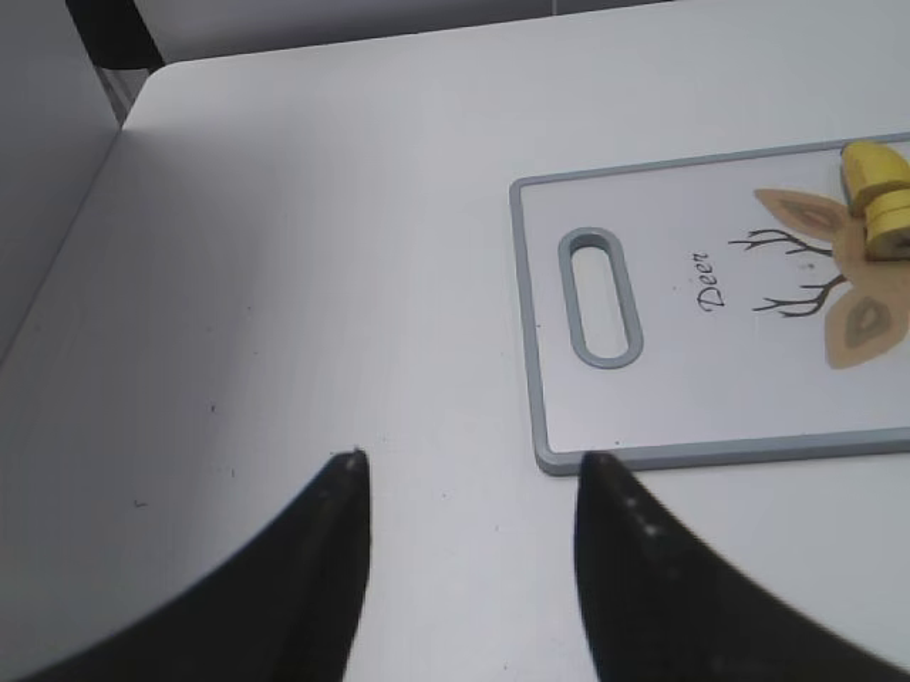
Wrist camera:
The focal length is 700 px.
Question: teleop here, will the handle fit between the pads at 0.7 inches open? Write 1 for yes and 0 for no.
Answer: 0

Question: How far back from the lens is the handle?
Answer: Approx. 17.6 inches.

